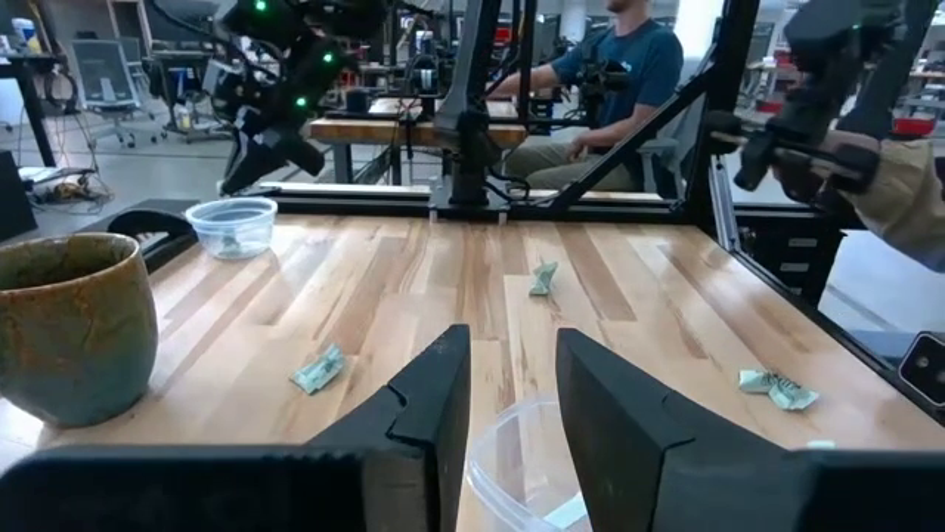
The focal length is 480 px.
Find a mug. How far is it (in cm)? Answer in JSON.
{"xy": [77, 300], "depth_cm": 28.2}
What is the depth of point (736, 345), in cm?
44.7
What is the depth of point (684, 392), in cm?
38.4
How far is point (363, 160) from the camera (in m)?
2.21
